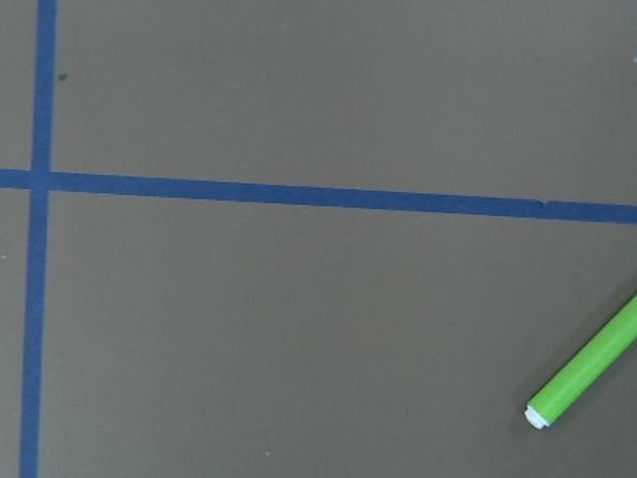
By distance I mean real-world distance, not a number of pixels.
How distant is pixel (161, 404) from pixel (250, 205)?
~121 mm

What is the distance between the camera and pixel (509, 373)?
~365 mm

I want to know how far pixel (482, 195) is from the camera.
~357 mm

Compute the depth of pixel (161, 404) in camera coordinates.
~366 mm

